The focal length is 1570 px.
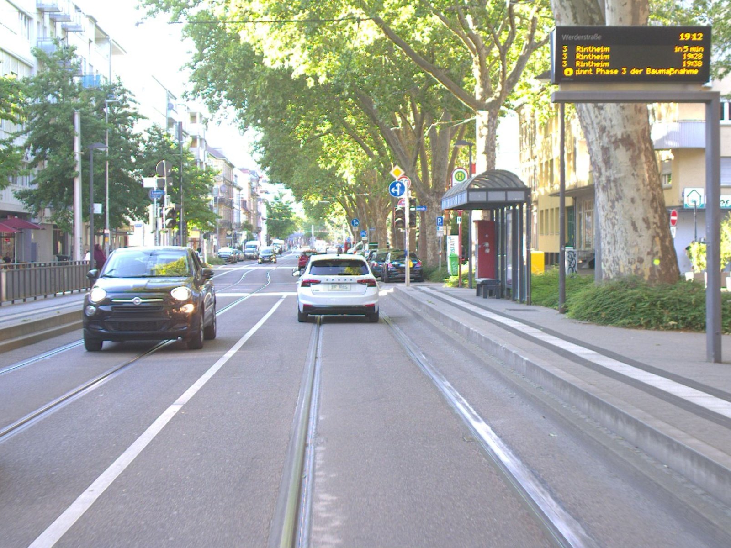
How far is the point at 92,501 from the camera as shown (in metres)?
9.39

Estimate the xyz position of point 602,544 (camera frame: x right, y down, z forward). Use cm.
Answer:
(124, 140, 819)

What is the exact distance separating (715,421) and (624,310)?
1393 centimetres

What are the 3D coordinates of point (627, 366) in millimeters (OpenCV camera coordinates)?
(2680, 933, 16039)

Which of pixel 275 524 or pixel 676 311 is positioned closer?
pixel 275 524

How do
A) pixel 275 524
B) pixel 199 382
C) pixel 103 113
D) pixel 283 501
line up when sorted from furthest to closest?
pixel 103 113, pixel 199 382, pixel 283 501, pixel 275 524

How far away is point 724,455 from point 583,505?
879 mm

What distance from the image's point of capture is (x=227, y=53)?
2759 inches

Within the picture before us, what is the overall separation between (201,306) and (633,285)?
694 cm

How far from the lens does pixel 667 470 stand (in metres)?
9.77

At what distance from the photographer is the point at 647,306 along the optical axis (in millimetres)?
24391

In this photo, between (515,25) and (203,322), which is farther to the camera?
(515,25)

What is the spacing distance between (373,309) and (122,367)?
39.7ft

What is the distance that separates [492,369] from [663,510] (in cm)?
1001

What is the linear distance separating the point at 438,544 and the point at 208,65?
71.2 meters

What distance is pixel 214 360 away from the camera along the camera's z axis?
68.9 ft

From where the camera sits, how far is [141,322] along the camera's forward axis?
23.7 m

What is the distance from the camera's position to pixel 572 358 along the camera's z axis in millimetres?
16881

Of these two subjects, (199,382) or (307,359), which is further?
(307,359)

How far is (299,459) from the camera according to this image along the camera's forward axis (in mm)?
11438

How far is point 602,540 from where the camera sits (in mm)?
8268

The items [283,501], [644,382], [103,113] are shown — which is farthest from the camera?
[103,113]

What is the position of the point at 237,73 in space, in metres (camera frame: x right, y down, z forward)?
(-5.72, -8.92, 69.96)
